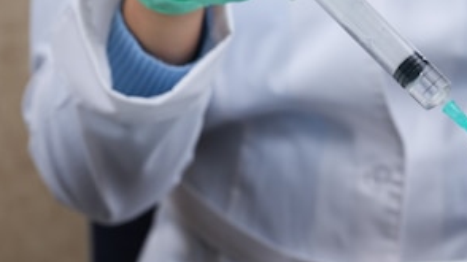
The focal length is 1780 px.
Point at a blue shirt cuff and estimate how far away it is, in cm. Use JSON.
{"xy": [142, 62], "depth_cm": 111.5}
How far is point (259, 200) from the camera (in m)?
1.268
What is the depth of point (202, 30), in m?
1.137
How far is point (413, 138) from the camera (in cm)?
123.6
